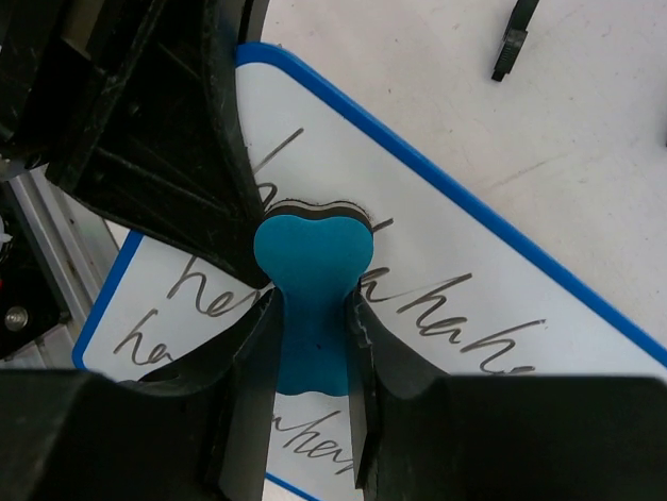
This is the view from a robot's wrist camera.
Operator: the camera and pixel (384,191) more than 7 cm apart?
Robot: yes
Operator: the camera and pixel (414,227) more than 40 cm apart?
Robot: no
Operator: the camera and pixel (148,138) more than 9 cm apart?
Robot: yes
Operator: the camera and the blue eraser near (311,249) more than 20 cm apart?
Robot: no
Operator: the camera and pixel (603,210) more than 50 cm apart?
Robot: no
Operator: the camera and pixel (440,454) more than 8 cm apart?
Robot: no
